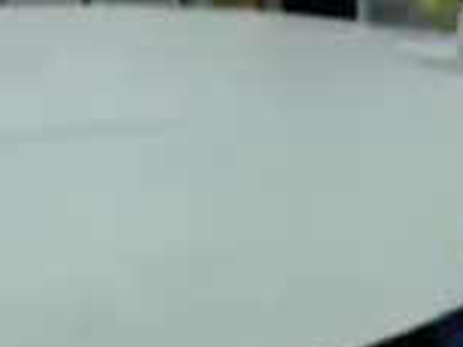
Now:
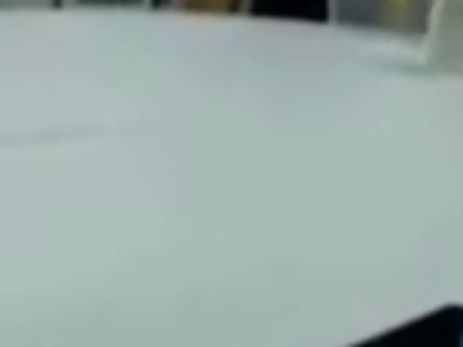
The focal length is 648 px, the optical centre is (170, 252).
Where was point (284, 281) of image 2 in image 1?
[328, 270]
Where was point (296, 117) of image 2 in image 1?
[332, 111]
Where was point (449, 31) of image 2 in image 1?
out of view
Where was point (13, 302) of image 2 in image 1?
[66, 288]
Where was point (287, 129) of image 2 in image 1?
[324, 123]
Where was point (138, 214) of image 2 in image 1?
[184, 204]
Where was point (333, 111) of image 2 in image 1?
[367, 106]
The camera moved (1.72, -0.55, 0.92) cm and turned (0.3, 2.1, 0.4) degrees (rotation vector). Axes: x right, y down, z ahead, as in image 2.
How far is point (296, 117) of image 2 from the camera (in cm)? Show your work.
Same point in image 1: (332, 111)
Lens distortion: too large to triangulate
Estimated depth ≈ 80.4 cm
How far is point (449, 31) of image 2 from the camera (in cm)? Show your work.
Same point in image 1: out of view, so can't triangulate
Estimated depth ≈ 121.3 cm
